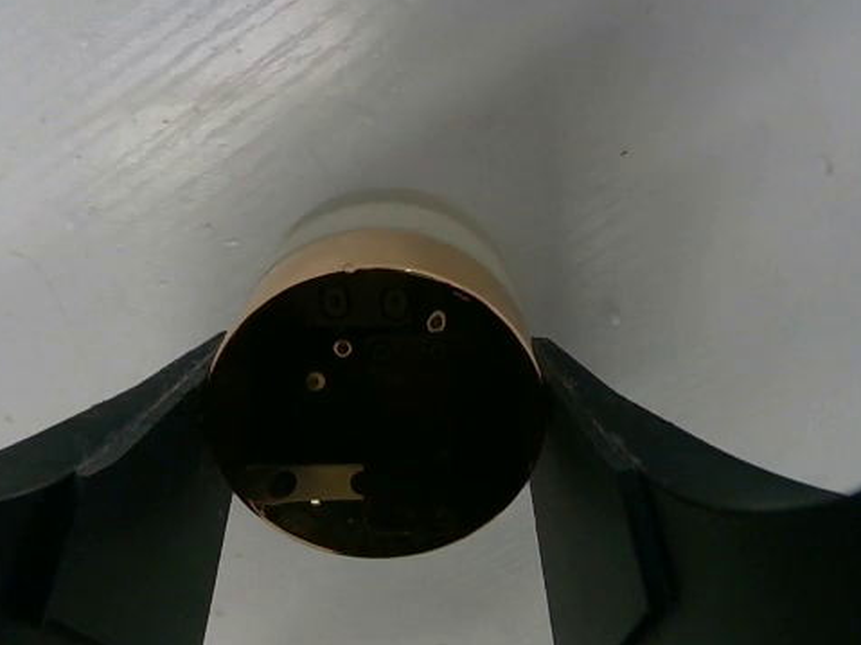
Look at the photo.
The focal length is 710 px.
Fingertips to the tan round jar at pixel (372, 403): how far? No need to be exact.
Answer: 3 centimetres
